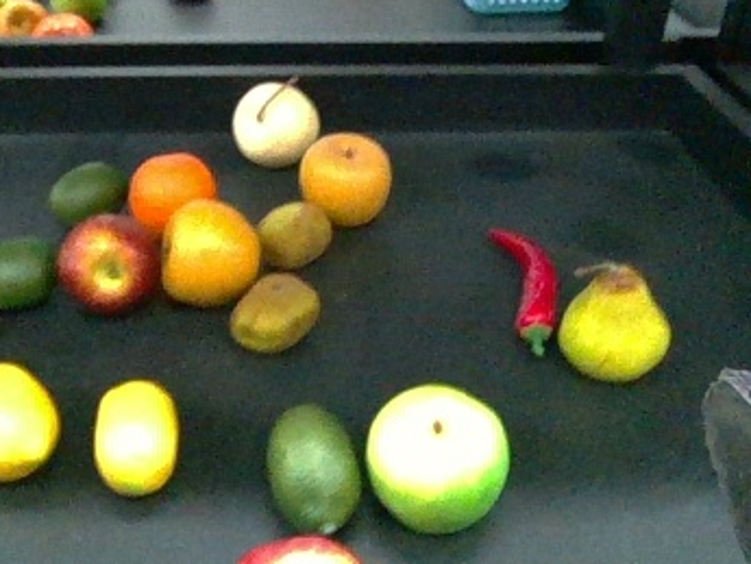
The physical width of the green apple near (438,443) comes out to 8.6 cm.
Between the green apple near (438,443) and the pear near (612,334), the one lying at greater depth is the pear.
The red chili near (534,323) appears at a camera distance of 67.2 cm.
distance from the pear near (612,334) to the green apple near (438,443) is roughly 18.8 cm
